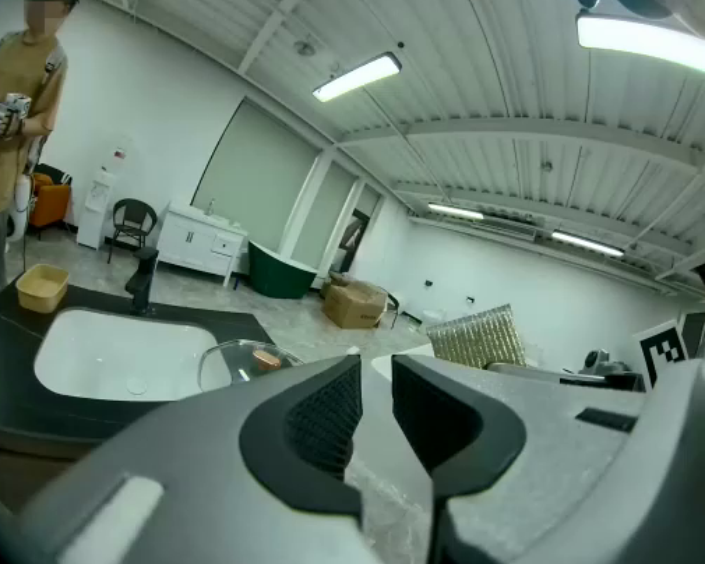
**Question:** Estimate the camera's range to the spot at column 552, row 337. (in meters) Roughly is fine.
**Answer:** 3.1 m

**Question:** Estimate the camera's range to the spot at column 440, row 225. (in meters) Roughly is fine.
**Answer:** 4.8 m

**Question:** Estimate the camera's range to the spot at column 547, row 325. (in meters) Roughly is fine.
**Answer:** 3.2 m

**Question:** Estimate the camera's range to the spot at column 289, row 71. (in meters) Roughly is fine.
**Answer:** 1.9 m

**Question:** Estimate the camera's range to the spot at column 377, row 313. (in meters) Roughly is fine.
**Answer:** 3.4 m

